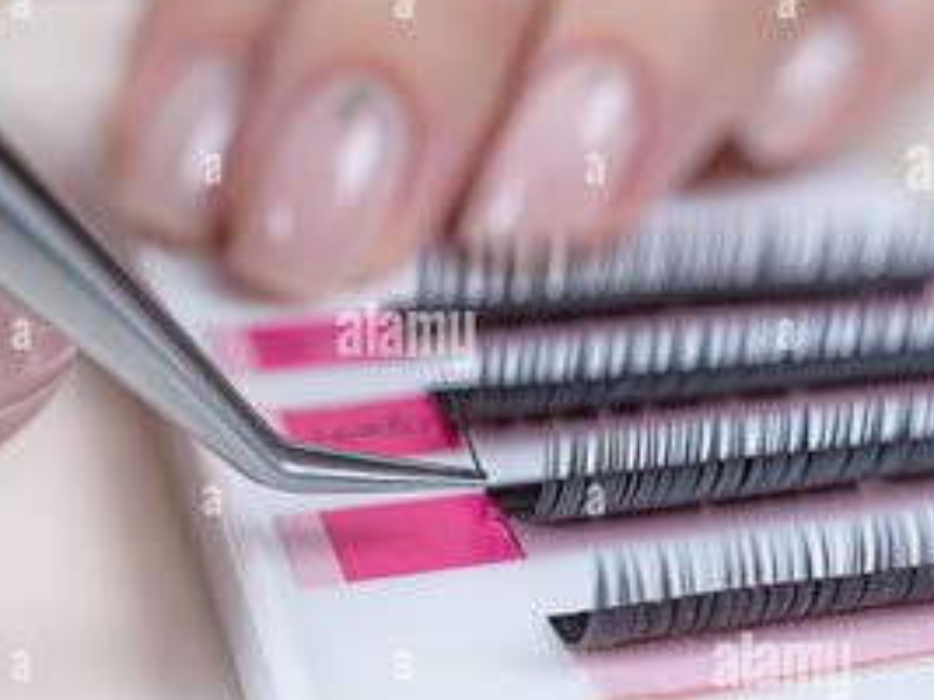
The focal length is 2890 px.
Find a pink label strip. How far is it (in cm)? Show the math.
Position in the image: (397, 540)
Edge pixels: (285, 547), (508, 530)
Apparent size = sqrt((508 - 285)**2 + (547 - 530)**2) = 224 px
Actual size ~ 1.2 cm
Distance = focal length * actual size / apparent size = 2890 * 1.2 / 224 = 15.5 cm
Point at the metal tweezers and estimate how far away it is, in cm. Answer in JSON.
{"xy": [110, 302], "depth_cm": 14.2}
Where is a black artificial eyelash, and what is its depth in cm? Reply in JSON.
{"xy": [844, 439], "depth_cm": 16.2}
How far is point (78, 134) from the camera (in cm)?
21.6
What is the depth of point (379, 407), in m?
0.170
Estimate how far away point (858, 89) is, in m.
0.215
